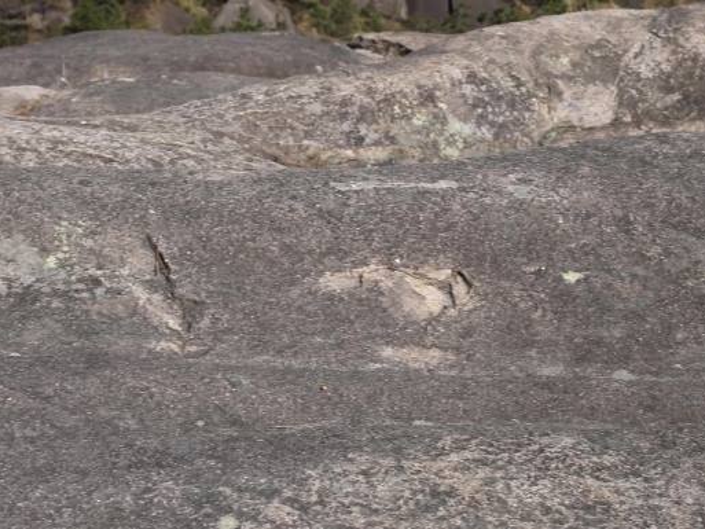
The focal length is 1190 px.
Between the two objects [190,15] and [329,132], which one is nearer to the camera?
[329,132]

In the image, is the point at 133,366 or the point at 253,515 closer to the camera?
the point at 253,515

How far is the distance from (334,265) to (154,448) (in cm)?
246

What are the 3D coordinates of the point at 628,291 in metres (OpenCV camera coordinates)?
(2.05, 0.20, 8.76)

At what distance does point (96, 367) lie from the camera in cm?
796

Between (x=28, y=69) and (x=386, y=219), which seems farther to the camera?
(x=28, y=69)

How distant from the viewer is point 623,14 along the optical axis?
15413 mm

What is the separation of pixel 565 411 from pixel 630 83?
25.3 ft

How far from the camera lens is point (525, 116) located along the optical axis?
13.9 m

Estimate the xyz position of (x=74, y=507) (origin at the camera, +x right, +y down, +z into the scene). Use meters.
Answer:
(-1.51, 1.32, 6.50)

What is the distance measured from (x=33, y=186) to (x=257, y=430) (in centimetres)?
354

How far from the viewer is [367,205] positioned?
9445mm

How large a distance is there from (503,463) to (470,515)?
1.60 ft

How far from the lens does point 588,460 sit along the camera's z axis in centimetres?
685

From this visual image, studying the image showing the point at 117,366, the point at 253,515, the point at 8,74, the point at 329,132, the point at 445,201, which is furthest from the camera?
the point at 8,74

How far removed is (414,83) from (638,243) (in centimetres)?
514

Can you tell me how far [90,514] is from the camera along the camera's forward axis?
21.2 feet

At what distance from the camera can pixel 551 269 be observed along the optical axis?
8936 mm

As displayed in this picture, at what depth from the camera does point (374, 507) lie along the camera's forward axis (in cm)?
649

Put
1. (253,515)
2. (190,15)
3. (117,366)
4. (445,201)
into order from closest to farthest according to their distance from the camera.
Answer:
1. (253,515)
2. (117,366)
3. (445,201)
4. (190,15)

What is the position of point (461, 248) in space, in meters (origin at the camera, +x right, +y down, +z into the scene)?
(0.84, -0.13, 9.13)

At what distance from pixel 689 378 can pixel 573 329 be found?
2.96ft

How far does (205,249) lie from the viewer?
9123 mm
